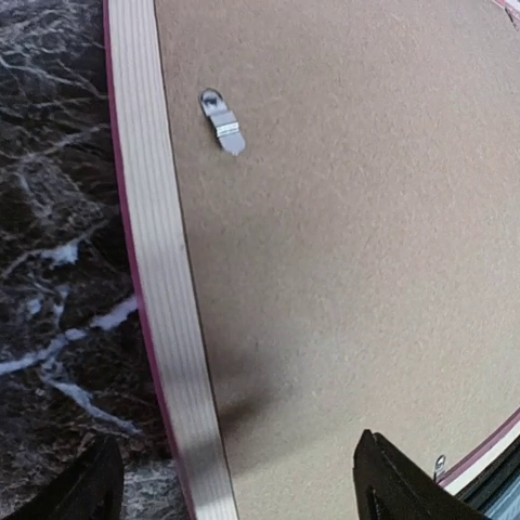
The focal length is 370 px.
I need to point straight at the small metal clip at 222,118. How much left/right, how much up/down? Reply in plain English.

0.2 in to the left and 3.2 in up to line up with the small metal clip at 222,118.

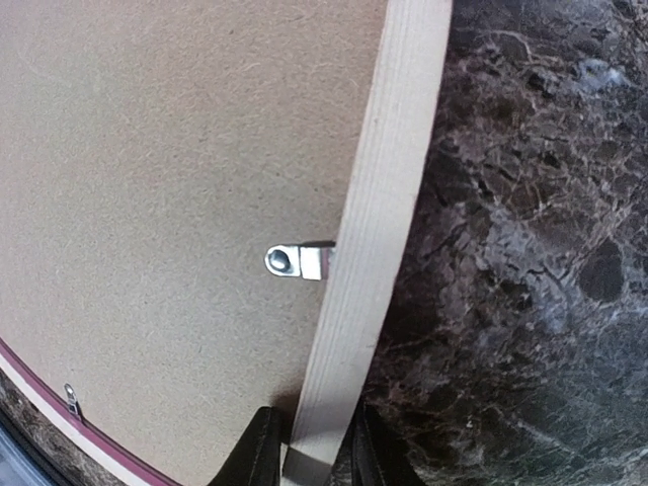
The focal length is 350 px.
I need to point straight at the metal clip at 307,260. How much left/right, how much up/down? Reply in plain English.

0.1 in to the left and 1.8 in up to line up with the metal clip at 307,260.

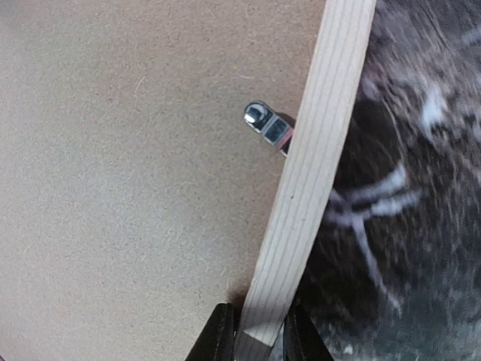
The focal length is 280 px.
I need to point straight at the small metal clip. How much left/right, how much up/down? Reply in plain English.

0.2 in to the right and 2.4 in up to line up with the small metal clip.

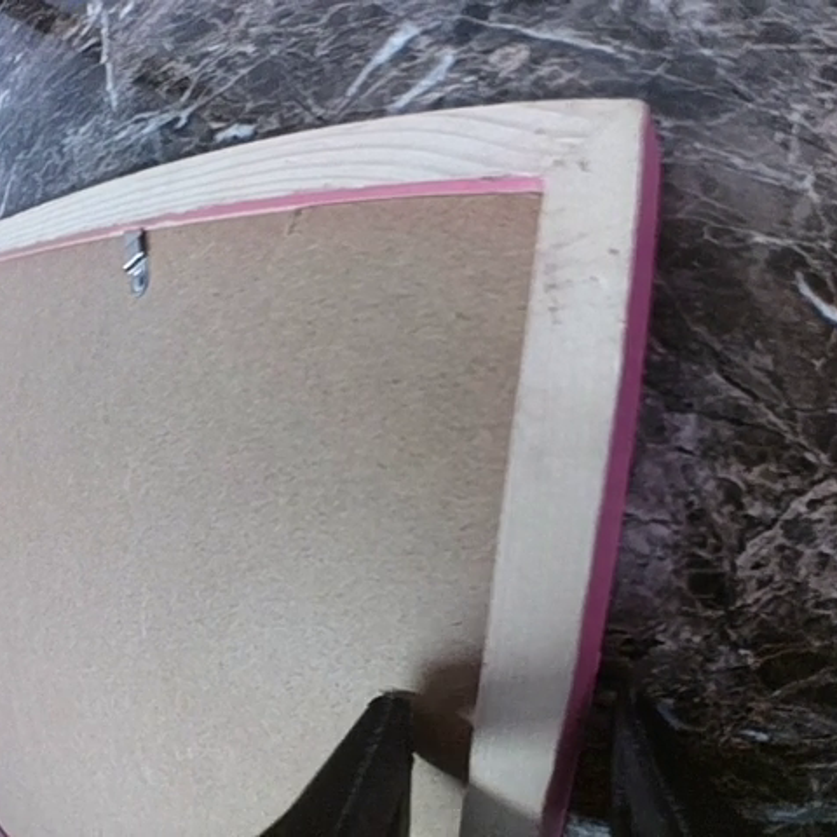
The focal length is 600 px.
I need to point straight at the small metal clip at 135,265. How much left/right, how much up/down? Reply in plain English.

4.2 in to the left and 2.6 in up to line up with the small metal clip at 135,265.

